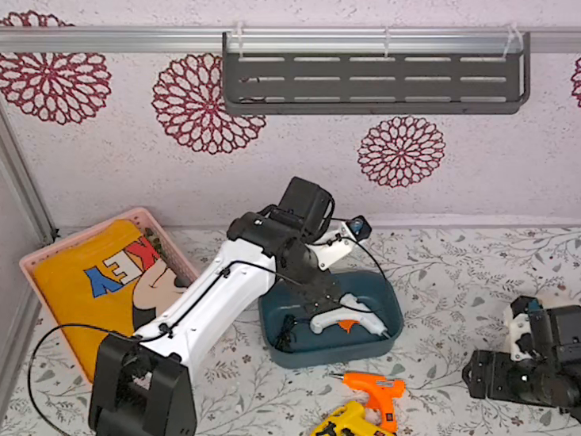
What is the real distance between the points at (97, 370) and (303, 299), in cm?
35.1
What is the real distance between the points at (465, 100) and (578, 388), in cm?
52.8
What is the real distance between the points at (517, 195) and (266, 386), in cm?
66.6
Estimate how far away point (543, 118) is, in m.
1.099
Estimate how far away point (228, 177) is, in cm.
118.2
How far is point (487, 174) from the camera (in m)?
1.193
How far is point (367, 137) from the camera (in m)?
1.129
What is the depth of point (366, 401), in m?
0.977
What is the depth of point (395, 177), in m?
1.208
